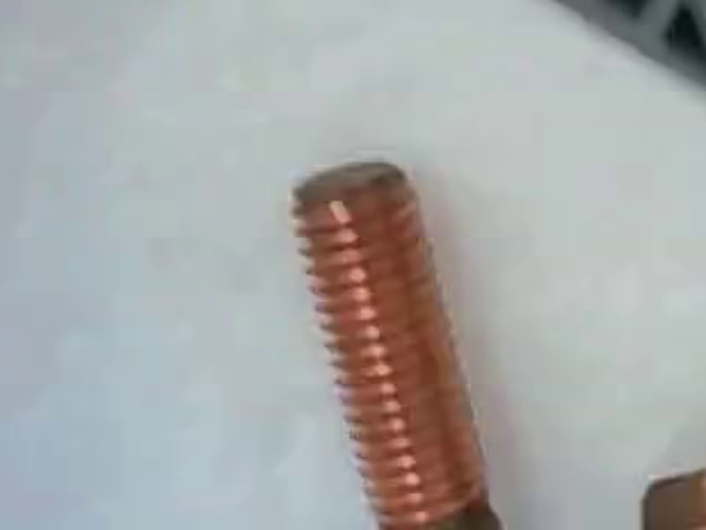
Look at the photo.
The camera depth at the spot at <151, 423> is 18.2 cm.
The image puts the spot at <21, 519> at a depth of 17.9 cm.
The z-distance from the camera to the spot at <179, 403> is 18.3 cm.
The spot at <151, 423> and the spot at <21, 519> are 2.6 cm apart.
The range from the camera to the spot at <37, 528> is 17.8 cm.
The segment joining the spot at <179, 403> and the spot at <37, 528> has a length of 3.1 cm.
